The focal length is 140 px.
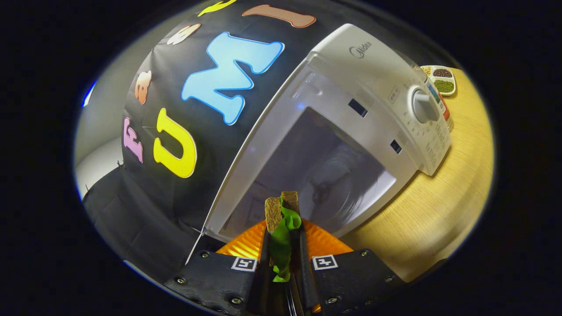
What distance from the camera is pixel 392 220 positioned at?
0.16 meters

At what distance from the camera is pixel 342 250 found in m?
0.07

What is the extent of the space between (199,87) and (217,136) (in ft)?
0.76

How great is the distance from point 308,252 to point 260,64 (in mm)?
508

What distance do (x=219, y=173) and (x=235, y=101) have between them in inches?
12.76

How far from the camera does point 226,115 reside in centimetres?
43.2

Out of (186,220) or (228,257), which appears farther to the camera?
(186,220)

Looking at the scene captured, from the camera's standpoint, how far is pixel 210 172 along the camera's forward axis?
0.54 m

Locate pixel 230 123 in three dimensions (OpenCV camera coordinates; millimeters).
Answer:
(-184, -158, 445)

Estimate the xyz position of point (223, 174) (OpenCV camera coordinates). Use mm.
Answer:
(-251, 51, 543)

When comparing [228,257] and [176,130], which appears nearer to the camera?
[228,257]

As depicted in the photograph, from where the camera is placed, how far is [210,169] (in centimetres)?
53.4

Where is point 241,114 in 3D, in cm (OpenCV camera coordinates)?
(-14.4, -18.5, 42.9)

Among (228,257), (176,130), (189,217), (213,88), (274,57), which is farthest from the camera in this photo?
(189,217)

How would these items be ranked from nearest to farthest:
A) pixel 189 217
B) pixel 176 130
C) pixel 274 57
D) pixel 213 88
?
pixel 274 57 < pixel 213 88 < pixel 176 130 < pixel 189 217

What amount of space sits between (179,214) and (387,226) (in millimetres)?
1000

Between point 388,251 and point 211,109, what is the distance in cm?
62.2

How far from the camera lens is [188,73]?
34.6 centimetres

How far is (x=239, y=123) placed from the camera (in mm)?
445

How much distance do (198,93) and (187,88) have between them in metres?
0.07

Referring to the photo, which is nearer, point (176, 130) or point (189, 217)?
point (176, 130)

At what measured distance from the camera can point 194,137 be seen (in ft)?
1.55

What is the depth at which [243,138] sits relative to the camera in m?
0.47
